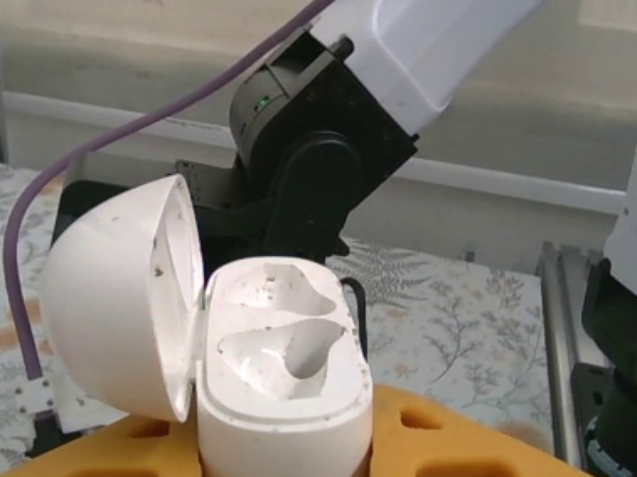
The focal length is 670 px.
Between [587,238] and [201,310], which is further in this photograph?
[587,238]

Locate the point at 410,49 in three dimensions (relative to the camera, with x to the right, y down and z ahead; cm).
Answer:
(3.8, -7.8, 27.2)

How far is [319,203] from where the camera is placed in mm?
275

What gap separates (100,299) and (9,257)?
290mm

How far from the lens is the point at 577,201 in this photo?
78.1cm

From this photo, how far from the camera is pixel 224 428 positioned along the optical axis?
0.07 metres

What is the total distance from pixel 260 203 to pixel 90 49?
68.3cm

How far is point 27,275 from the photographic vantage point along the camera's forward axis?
60.9 centimetres

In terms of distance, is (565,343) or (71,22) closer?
(565,343)

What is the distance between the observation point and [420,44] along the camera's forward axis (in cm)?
27.3

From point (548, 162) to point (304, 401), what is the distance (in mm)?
766

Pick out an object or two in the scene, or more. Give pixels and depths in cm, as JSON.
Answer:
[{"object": "white charging case", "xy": [282, 427], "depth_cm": 6.9}]

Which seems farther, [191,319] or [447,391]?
[447,391]

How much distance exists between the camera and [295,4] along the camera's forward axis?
769 millimetres

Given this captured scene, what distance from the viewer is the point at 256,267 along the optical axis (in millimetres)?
94

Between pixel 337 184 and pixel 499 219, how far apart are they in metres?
0.59

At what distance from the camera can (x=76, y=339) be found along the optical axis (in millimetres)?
72

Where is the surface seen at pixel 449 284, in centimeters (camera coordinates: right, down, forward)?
(12.9, 4.4, 67.9)
